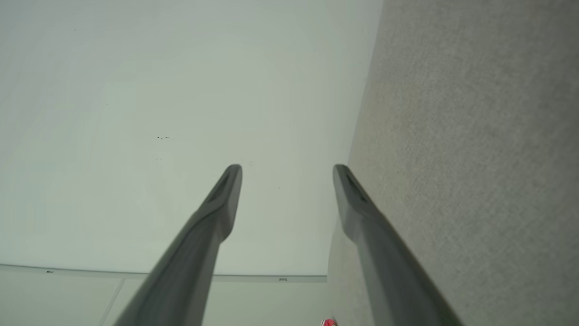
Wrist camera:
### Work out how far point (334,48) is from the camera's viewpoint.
It's about 0.525 m away.

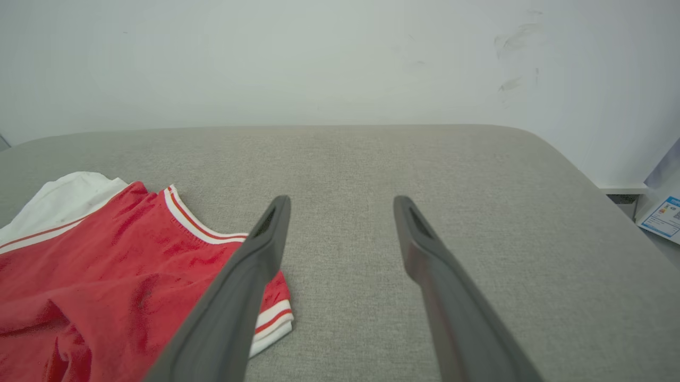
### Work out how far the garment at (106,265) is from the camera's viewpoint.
It's about 0.237 m away.

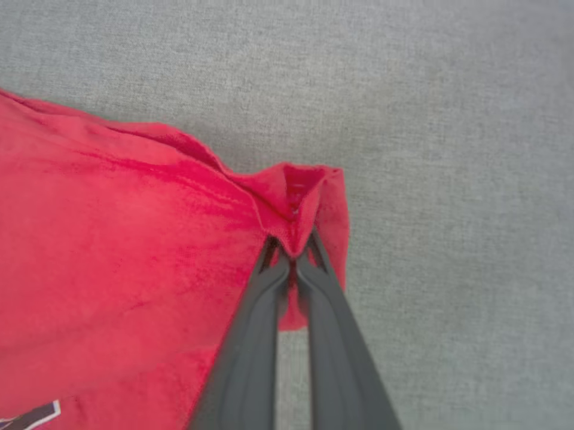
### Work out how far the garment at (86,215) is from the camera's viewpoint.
It's about 0.151 m away.

